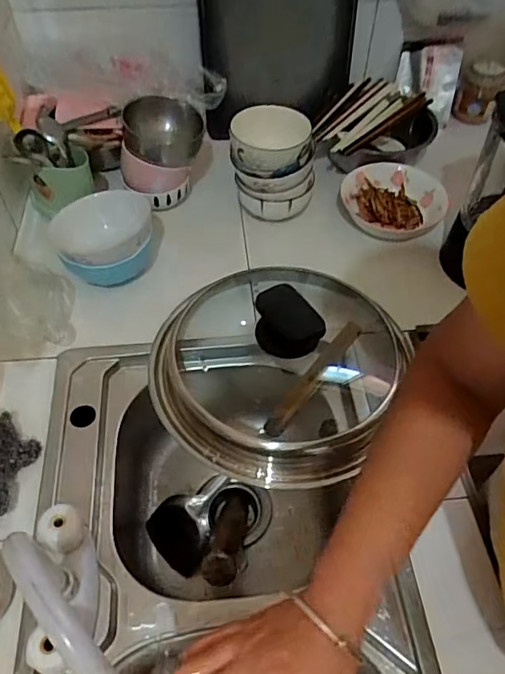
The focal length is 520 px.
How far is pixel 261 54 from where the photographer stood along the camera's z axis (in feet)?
3.338

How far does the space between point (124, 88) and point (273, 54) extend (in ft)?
1.036

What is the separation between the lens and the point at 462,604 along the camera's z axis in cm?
53.7

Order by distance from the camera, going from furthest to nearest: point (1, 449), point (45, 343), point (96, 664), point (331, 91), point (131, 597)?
point (331, 91) → point (45, 343) → point (1, 449) → point (131, 597) → point (96, 664)

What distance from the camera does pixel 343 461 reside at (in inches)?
23.91

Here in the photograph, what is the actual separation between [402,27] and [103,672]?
3.678 feet

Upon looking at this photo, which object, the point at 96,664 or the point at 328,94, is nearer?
the point at 96,664

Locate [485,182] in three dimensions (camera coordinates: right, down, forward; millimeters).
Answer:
(341, -227, 769)

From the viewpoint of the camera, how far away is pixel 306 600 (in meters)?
0.407

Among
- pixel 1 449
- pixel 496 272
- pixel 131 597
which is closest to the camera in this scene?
pixel 496 272

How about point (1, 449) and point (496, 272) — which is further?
point (1, 449)

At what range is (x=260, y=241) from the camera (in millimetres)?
1029

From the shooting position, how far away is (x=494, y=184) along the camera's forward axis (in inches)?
30.68

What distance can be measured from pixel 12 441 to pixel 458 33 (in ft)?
3.527

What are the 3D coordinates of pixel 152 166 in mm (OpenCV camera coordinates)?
(-153, -262, 805)

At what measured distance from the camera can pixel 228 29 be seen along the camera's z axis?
912 mm

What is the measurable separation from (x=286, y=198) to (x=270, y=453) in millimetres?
414

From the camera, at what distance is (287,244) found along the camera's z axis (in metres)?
1.072

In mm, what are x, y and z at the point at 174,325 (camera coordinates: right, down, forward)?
(-103, -16, 699)

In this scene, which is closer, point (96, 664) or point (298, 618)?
point (96, 664)

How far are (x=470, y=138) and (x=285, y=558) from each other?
83.9cm

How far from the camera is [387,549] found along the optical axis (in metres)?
0.404

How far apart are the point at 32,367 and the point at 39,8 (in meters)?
0.669
